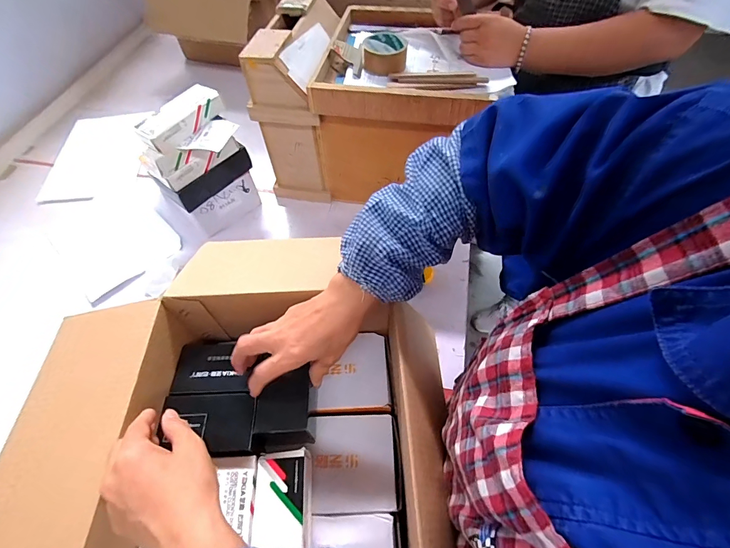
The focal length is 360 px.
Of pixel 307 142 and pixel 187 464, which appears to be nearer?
pixel 187 464

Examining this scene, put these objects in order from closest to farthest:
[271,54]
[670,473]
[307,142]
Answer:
[670,473] → [271,54] → [307,142]

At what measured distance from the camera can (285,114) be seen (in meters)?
0.674

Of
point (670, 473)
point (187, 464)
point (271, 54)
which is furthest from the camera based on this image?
point (271, 54)

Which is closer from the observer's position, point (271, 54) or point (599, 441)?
point (599, 441)

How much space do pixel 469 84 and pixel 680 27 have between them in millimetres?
315

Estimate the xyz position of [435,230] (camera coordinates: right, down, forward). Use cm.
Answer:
(6.7, -4.2, 34.6)

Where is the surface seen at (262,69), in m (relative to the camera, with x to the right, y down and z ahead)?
(-0.175, -0.350, 0.619)

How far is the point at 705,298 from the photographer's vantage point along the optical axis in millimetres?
170

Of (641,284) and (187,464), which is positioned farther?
(187,464)

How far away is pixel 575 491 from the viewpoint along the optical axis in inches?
7.35

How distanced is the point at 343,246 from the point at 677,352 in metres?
0.278

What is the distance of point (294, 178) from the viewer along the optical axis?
817 millimetres

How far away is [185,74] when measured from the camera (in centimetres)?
117.6

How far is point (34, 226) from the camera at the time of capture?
833 millimetres

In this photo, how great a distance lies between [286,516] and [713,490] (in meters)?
0.329

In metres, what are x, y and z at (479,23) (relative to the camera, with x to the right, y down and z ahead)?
(0.200, -0.436, 0.629)

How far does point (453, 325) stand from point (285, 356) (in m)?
0.398

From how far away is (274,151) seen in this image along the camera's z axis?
76.5cm

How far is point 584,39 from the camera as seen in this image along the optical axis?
0.599 m

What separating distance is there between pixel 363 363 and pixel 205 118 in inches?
20.84

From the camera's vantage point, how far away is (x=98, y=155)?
3.104 ft

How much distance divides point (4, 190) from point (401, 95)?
1006 mm
